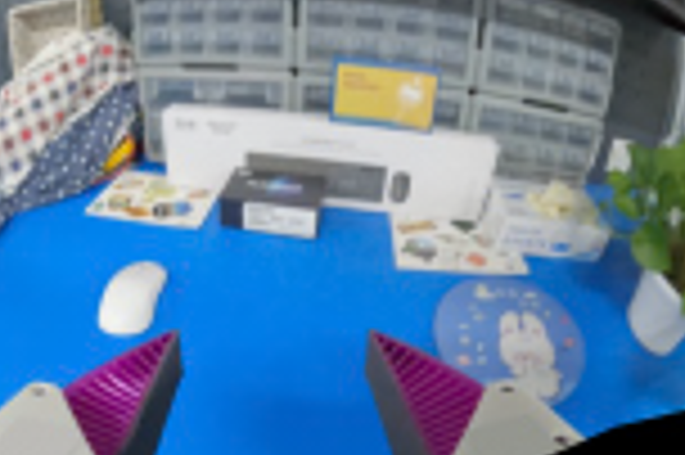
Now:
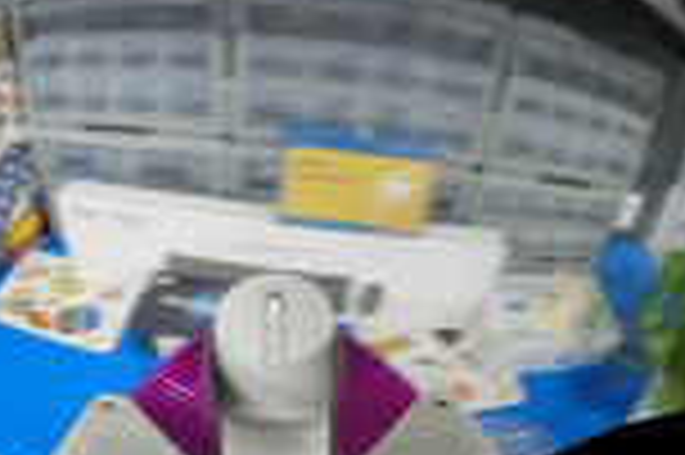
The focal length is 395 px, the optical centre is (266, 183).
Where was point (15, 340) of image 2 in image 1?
[116, 226]
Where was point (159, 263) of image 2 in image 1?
[241, 161]
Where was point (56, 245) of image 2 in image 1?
[147, 167]
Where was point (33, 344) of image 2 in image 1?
[132, 228]
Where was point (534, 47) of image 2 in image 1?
[503, 1]
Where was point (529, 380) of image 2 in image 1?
[533, 261]
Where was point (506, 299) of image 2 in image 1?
[506, 191]
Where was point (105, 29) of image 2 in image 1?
out of view
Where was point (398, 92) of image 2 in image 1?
[410, 35]
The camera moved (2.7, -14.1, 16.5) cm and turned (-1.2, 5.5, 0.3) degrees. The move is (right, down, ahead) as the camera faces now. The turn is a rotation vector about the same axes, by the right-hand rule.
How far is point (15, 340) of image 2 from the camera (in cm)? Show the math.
Same point in image 1: (116, 226)
Lens distortion: too large to triangulate
Depth by eye ≈ 38.7 cm
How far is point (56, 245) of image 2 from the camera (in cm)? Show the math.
Same point in image 1: (147, 167)
Lens distortion: too large to triangulate
Depth by eye ≈ 54.8 cm
